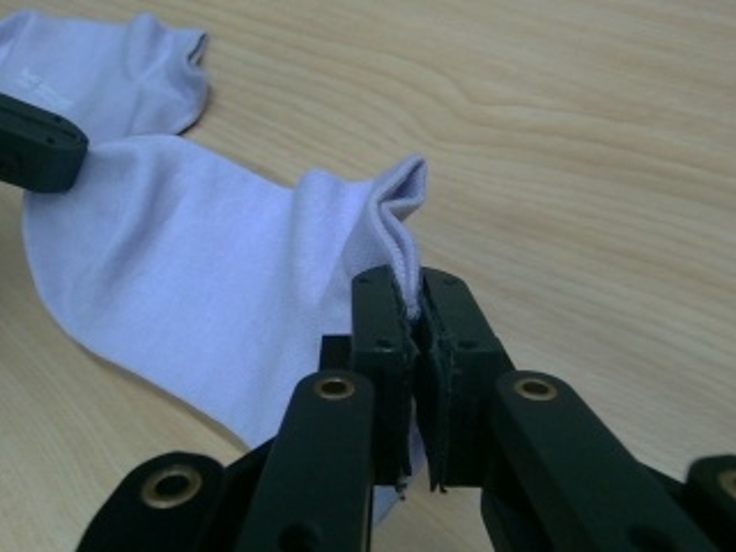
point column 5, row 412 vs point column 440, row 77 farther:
Point column 440, row 77.
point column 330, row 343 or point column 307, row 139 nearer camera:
Point column 330, row 343.
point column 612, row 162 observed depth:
18.5 cm.
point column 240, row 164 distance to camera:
22.0 cm.
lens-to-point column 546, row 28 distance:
22.6 cm.
